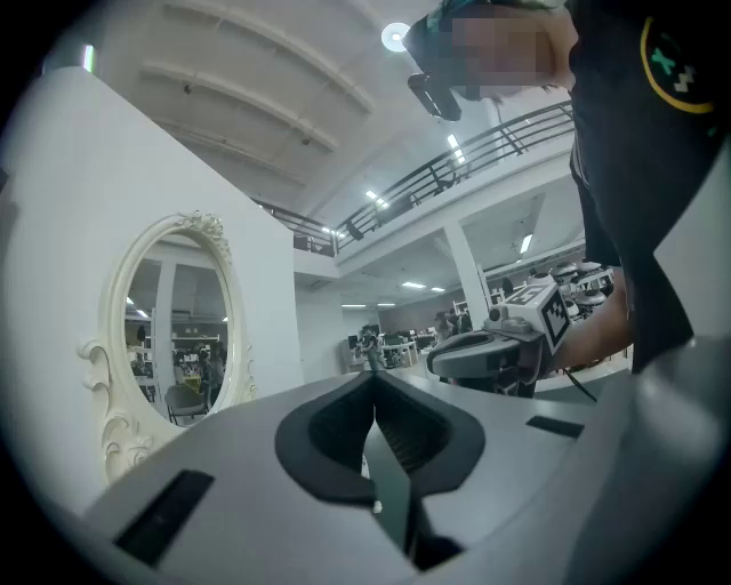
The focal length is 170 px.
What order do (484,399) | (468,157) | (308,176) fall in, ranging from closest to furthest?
1. (484,399)
2. (468,157)
3. (308,176)

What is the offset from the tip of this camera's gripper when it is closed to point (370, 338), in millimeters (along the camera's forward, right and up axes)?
(4581, 83, -1319)

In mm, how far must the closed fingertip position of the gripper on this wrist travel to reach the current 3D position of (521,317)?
201

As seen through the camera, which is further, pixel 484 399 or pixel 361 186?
pixel 361 186

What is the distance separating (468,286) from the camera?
2036 mm

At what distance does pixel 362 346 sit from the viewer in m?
4.46

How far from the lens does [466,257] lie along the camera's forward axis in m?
2.08

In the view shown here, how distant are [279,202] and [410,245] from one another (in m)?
4.79

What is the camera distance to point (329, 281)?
157.63 inches

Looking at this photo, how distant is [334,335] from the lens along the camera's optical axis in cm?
456.4

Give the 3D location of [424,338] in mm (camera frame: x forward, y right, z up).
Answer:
(5311, 1840, -1594)

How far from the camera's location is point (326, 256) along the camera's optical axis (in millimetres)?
3627

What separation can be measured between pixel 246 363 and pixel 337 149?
204.25 inches

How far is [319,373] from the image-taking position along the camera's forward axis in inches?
156.00

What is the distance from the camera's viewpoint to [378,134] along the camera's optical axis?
129.60 inches

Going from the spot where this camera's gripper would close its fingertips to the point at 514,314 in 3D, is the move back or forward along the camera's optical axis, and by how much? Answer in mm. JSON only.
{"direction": "forward", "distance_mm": 78}

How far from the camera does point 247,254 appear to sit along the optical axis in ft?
3.30

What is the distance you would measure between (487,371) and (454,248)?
94.27 inches

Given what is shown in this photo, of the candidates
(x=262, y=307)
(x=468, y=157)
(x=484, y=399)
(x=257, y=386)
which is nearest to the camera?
(x=484, y=399)

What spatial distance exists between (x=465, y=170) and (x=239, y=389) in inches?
151.21

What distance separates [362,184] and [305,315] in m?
3.81

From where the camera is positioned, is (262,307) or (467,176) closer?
(262,307)

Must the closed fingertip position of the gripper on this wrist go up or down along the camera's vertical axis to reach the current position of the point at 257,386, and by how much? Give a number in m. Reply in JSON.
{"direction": "down", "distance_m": 0.514}

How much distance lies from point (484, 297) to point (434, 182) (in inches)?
83.76

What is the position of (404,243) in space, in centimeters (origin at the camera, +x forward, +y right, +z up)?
(275.2, 61.7, 75.3)

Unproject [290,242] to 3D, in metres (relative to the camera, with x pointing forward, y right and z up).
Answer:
(1.314, -0.625, 0.382)
